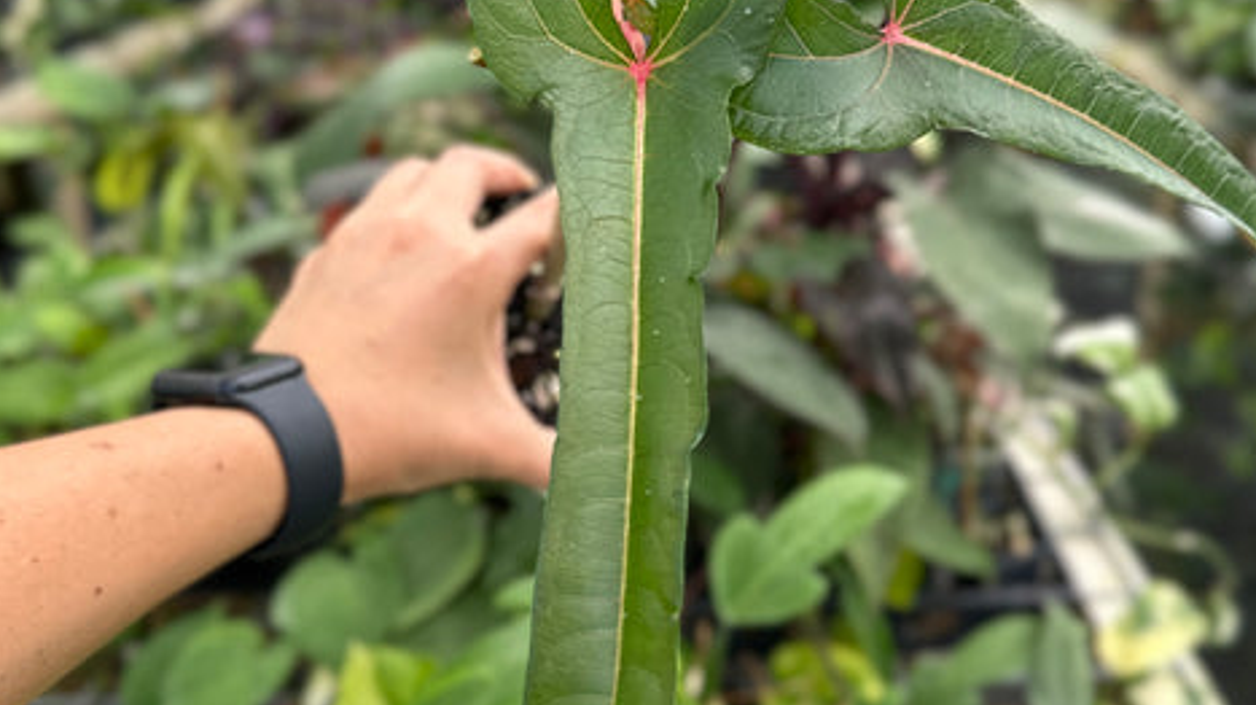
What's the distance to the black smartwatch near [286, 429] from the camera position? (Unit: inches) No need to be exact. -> 21 inches
